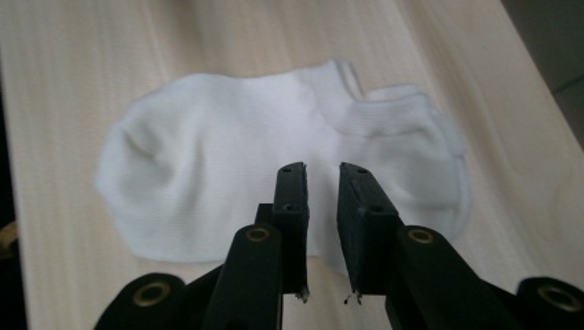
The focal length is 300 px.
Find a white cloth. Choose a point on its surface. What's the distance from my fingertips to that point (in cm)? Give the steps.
Where the fingertips would meet: at (315, 182), depth: about 11.2 cm
White cloth: at (203, 139), depth: about 14.5 cm
Forward = object depth - fingertip depth = 14.5 - 11.2 = 3.3 cm
Right of the fingertips: about -5.2 cm
Down from the fingertips: about -1.9 cm
Total distance = sqrt(forward^2 + right^2 + down^2) = sqrt(3.3^2 + (-5.2)^2 + (-1.9)^2) = 6.4 cm
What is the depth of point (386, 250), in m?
0.072
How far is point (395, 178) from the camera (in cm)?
13.7
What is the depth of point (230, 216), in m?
0.138
